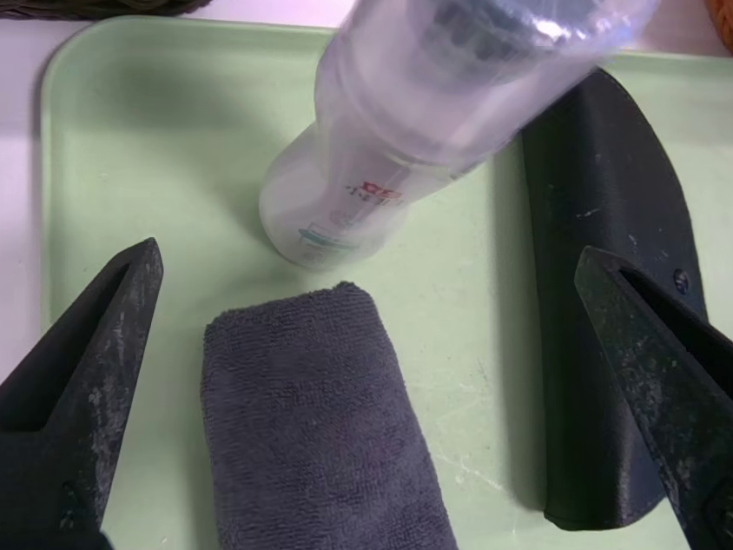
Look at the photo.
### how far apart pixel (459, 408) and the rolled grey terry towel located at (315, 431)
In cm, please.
8.0 centimeters

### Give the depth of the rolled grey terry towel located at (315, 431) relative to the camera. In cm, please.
15.9 centimeters

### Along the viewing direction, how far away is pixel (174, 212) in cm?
20.2 centimeters

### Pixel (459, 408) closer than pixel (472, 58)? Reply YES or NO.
NO

